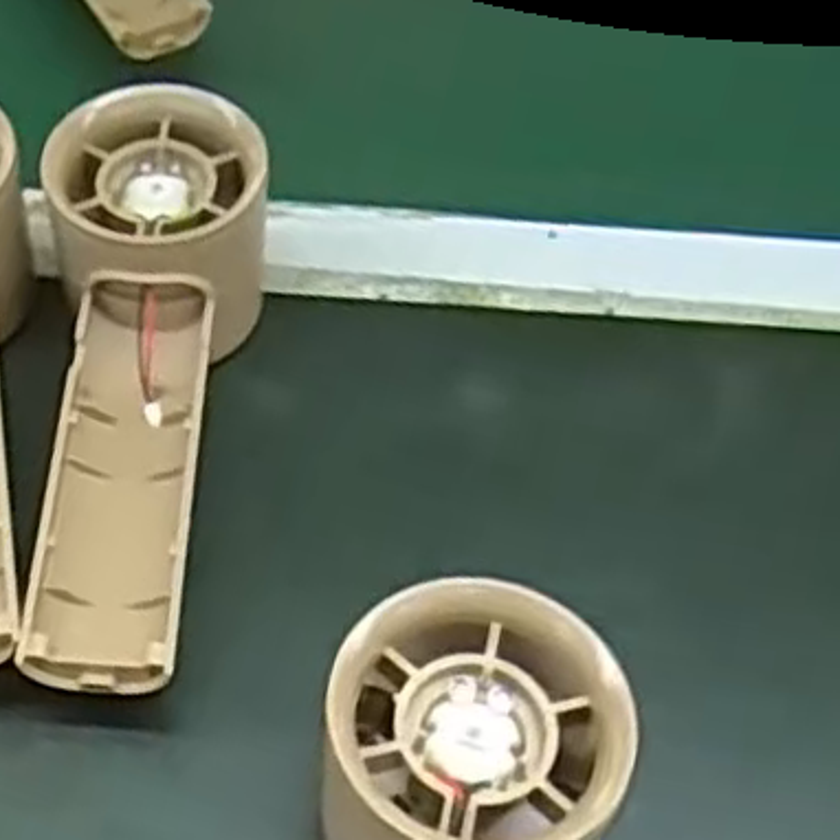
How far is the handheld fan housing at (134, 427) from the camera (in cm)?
33.5
